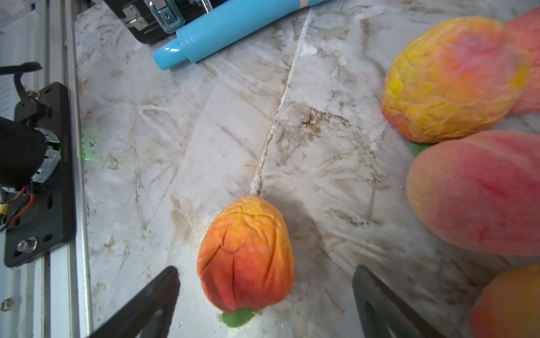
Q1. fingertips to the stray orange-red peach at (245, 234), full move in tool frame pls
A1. 0.013 m to the left, then 0.005 m up, then 0.021 m forward

